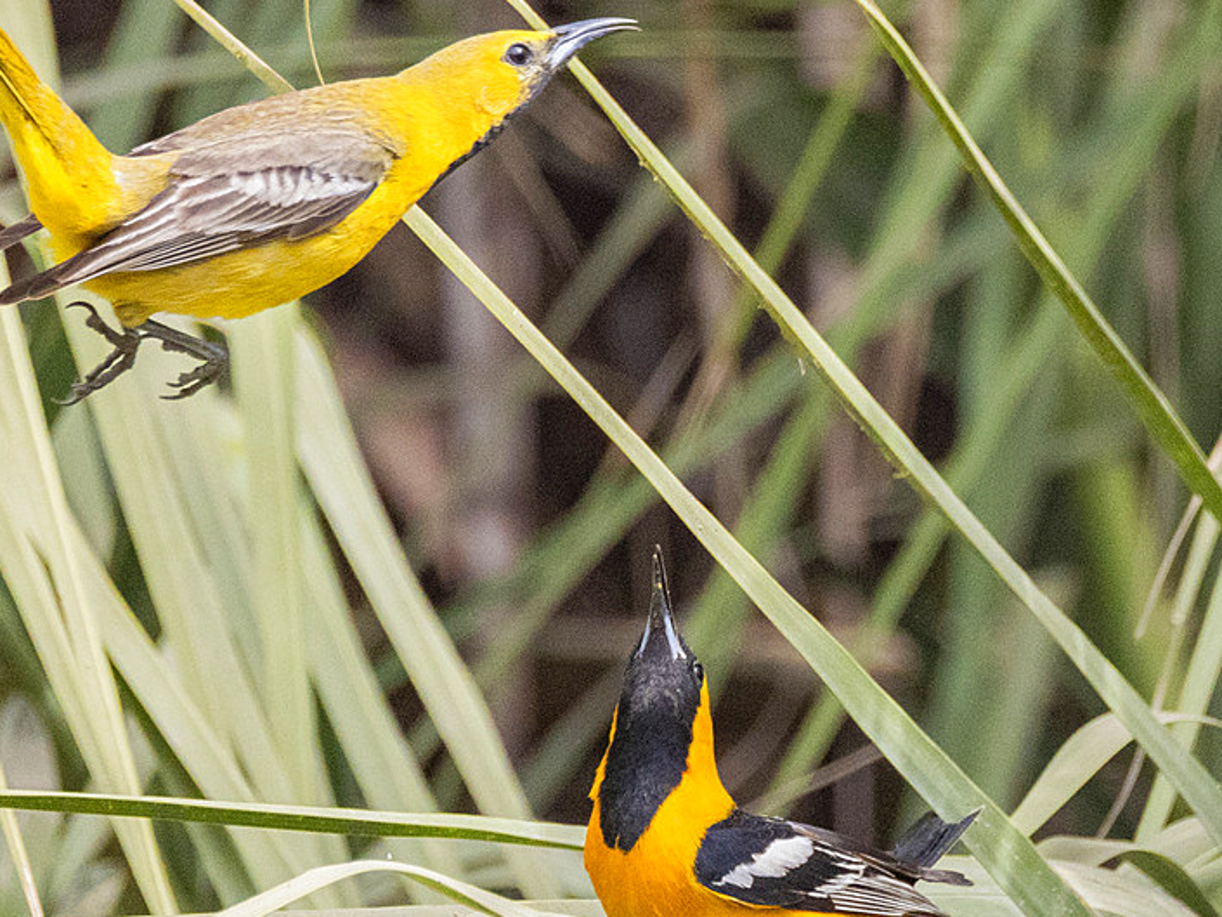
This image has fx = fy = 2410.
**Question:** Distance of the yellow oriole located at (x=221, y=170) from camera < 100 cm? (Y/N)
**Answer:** Y

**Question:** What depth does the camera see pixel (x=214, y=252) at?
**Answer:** 46 cm

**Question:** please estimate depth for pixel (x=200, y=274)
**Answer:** 46 cm

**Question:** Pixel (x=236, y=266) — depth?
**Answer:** 47 cm

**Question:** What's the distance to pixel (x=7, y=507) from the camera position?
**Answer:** 60 cm

